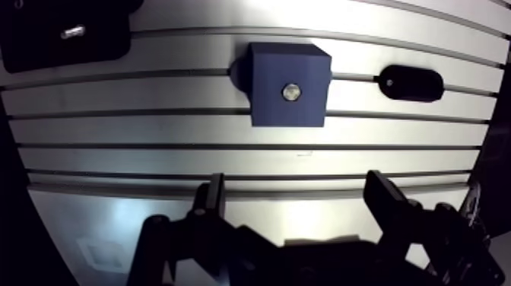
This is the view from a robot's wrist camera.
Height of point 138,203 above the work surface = 1.5 centimetres.
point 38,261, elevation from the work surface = 5.1 centimetres.
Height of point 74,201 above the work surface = 1.5 centimetres.
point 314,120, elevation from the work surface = 7.0 centimetres.
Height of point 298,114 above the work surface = 7.0 centimetres.
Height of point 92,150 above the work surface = 0.0 centimetres.
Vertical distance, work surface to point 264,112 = 7.0 centimetres.
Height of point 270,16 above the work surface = 0.0 centimetres.
